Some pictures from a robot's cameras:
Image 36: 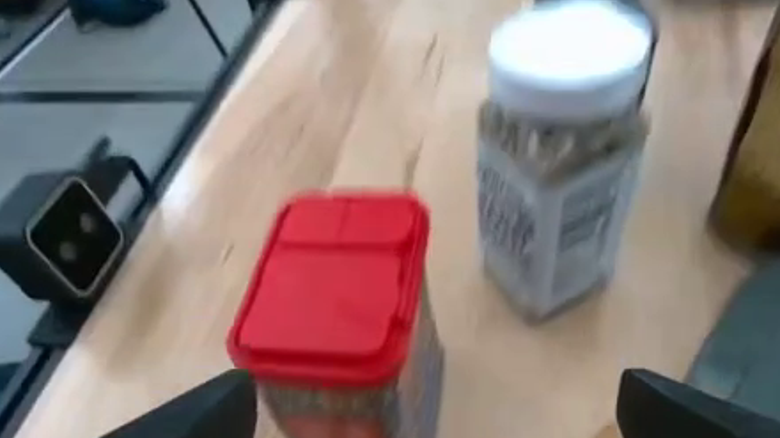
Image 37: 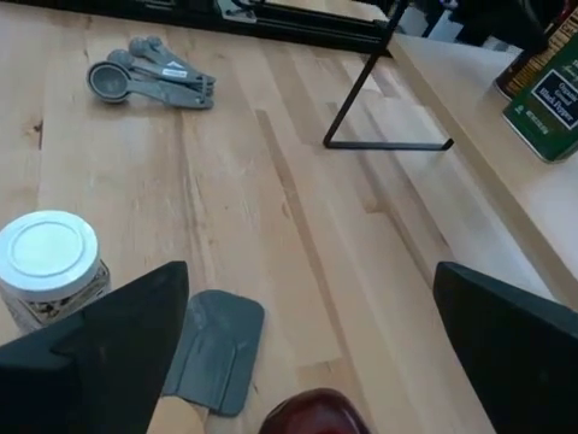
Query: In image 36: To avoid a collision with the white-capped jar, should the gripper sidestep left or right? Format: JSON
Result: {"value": "left"}
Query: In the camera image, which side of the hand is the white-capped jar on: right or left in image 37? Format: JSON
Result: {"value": "left"}
